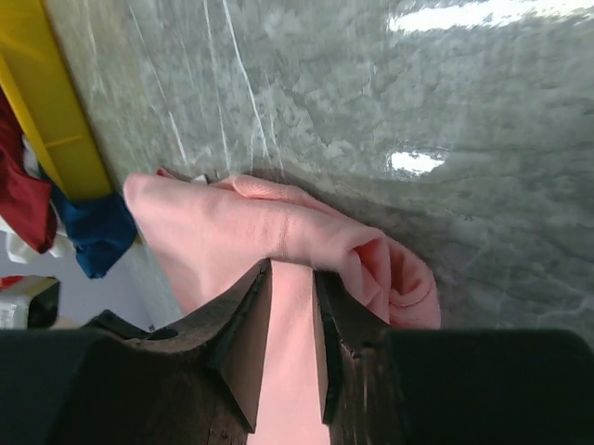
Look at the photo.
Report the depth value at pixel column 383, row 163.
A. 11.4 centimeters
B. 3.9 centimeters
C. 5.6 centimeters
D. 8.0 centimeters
A
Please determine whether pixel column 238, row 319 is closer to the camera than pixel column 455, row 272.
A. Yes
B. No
A
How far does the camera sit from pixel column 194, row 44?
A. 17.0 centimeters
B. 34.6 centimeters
A
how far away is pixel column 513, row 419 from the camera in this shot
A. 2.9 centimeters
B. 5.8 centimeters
A
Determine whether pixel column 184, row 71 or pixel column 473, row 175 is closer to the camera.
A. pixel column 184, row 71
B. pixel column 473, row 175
B
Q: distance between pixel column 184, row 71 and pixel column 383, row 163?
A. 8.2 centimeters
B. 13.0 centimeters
B
